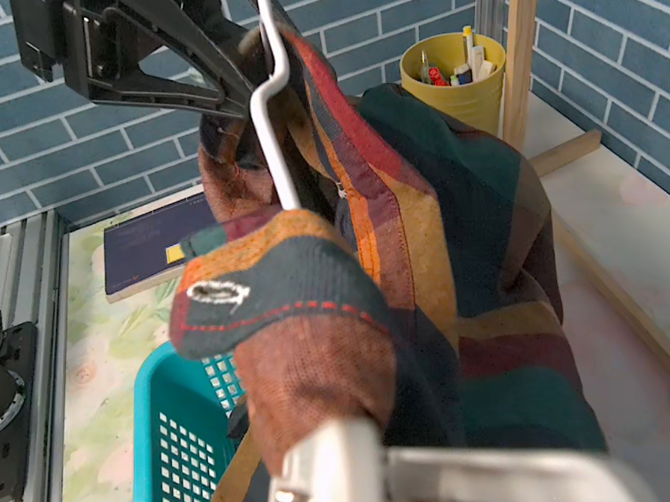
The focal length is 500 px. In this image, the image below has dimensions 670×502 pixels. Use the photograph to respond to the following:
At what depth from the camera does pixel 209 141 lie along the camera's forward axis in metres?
0.233

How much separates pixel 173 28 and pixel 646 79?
23.14 inches

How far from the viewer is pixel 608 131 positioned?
0.669 metres

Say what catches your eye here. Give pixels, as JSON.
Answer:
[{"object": "white wire hanger", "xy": [265, 93]}, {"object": "yellow cup", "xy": [455, 78]}]

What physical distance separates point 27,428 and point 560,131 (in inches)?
28.39

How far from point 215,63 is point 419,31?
2.107 ft

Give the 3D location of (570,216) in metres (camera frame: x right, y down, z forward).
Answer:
(0.281, -0.040, 0.604)

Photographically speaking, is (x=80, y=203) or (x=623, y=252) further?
(x=80, y=203)

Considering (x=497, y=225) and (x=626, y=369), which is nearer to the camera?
(x=497, y=225)

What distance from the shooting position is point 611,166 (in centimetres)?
64.6

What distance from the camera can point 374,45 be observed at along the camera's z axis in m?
0.753

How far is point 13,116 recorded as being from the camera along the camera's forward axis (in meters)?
0.644

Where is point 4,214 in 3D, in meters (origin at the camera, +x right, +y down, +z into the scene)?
(-0.477, -0.051, 0.722)

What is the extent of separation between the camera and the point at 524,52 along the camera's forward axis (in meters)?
0.509

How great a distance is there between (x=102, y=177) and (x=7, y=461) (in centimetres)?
38.6

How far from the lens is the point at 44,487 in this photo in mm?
482

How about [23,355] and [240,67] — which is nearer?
[240,67]

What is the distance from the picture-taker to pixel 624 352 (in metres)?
0.483
